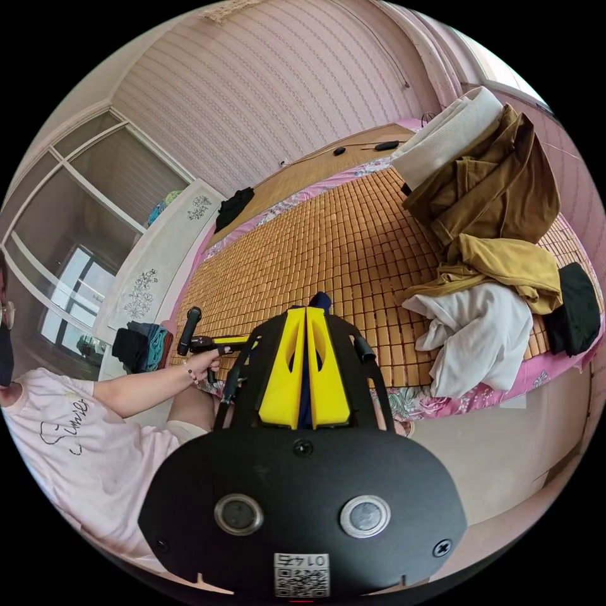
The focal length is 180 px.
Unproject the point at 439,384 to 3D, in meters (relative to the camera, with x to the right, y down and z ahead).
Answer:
(0.213, 0.117, 0.218)

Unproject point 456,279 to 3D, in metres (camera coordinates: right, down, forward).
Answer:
(0.247, -0.050, 0.226)

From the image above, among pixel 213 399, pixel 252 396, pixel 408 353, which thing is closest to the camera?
pixel 252 396

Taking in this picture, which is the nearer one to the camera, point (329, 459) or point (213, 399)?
point (329, 459)

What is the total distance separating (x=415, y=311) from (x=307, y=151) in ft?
6.172

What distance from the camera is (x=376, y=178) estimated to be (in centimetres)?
60.4

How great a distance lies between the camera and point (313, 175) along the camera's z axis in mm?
953

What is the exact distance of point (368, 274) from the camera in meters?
0.429

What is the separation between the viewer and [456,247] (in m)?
0.221

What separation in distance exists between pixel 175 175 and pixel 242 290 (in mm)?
2085

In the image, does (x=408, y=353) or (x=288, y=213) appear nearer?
(x=408, y=353)

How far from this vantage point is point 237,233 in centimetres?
112.0

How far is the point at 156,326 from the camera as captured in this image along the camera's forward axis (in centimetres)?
79.6

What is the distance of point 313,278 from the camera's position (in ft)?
1.716

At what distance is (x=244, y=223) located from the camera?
3.748ft

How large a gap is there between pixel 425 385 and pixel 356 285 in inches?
10.80

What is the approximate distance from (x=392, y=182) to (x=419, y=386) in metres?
0.705

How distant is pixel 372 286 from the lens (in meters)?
0.404

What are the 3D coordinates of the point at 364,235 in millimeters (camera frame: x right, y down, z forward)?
(181, -227, 496)

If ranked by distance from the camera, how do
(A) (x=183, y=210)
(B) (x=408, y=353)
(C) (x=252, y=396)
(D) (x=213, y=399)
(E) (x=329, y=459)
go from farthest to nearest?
(A) (x=183, y=210), (D) (x=213, y=399), (B) (x=408, y=353), (C) (x=252, y=396), (E) (x=329, y=459)

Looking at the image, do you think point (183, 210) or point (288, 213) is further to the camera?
point (183, 210)

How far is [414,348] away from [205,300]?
97.7 cm

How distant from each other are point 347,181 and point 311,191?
0.209 metres
